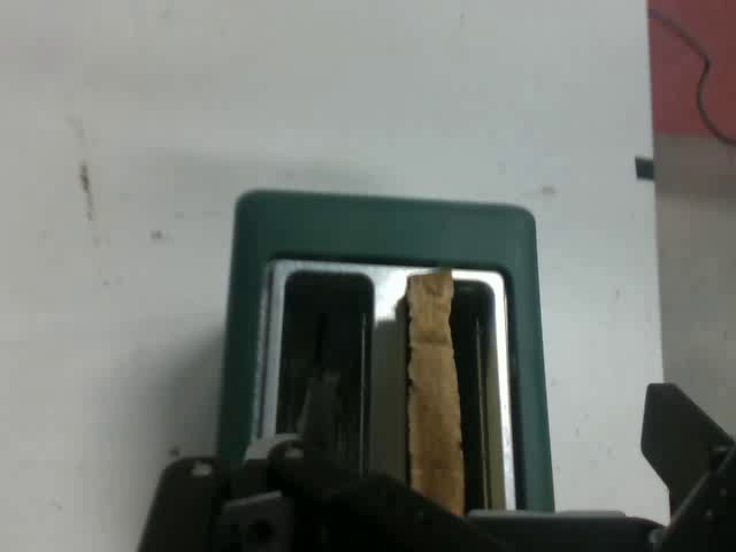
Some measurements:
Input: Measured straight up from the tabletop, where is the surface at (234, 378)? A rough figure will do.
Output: 0.16 metres
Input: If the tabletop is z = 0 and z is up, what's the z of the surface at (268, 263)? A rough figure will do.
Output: 0.16 metres
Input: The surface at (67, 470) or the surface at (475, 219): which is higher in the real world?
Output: the surface at (475, 219)
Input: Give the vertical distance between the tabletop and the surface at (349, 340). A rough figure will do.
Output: 0.10 metres
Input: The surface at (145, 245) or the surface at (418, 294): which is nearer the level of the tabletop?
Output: the surface at (145, 245)
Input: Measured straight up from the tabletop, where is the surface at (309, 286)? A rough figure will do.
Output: 0.14 metres
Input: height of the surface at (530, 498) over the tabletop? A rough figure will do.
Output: 0.16 metres
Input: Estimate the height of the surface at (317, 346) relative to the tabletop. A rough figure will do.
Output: 0.09 metres
